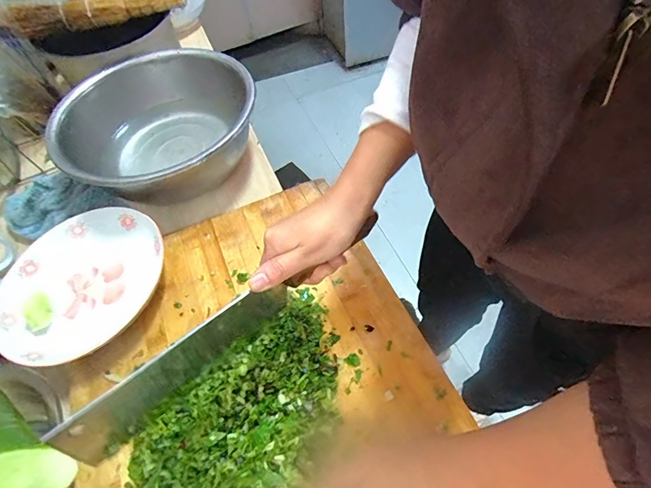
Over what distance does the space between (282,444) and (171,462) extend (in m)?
0.10

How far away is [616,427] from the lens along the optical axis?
0.656ft

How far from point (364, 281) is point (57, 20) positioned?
24.86 inches

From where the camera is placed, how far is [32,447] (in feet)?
0.98

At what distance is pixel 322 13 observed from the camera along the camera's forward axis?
6.149ft

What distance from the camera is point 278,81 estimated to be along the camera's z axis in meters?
1.76

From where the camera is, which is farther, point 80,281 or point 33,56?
point 33,56

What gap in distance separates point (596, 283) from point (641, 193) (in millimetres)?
39

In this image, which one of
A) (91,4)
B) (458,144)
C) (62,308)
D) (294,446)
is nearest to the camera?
(458,144)

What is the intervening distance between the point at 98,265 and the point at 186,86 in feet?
1.07

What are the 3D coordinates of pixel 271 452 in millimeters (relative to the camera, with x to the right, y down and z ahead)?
(-46, 179, 338)

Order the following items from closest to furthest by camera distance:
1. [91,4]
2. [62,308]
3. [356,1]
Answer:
[62,308] → [91,4] → [356,1]

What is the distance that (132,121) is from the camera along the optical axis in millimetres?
612

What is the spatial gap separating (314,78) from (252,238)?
152.4cm

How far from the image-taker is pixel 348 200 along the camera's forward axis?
0.31 meters

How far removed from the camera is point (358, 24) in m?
1.73

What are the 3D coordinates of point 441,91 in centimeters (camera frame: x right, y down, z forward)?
(6.8, -8.9, 21.4)

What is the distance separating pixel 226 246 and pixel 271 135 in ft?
4.04

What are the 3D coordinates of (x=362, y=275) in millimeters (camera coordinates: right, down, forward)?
(45, 36, 450)

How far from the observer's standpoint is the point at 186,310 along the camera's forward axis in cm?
44.9

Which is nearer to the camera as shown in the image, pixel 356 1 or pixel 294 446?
pixel 294 446

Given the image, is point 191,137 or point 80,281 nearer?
point 80,281

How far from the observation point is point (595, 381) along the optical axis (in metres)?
0.22
